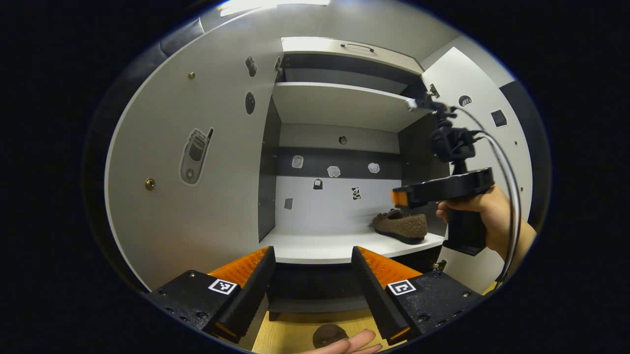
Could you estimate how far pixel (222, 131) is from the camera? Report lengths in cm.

Roughly 14.2 centimetres.

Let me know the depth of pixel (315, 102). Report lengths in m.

Roughly 0.422 metres.

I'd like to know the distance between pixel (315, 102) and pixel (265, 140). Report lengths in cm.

Roughly 20.3 centimetres.

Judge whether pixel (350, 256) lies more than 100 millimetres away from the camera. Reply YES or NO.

YES.

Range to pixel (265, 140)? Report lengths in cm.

Roughly 37.9 centimetres.

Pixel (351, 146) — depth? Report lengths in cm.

Roughly 57.9 centimetres.

